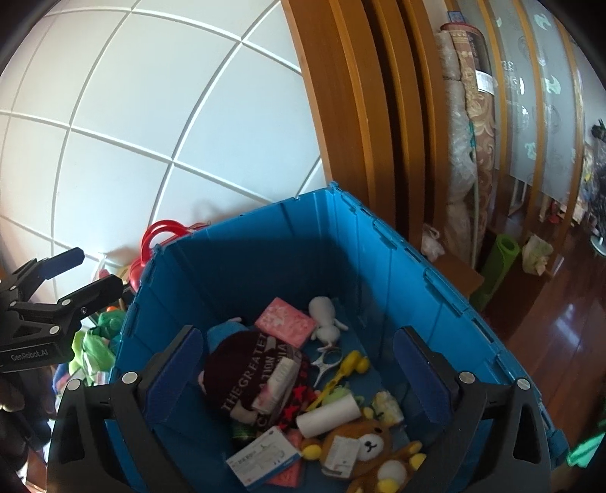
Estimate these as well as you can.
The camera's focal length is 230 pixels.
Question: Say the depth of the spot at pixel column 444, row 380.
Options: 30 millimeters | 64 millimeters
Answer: 64 millimeters

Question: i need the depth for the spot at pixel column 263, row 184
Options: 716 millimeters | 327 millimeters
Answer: 716 millimeters

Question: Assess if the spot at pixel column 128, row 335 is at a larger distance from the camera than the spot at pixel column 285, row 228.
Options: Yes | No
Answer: No

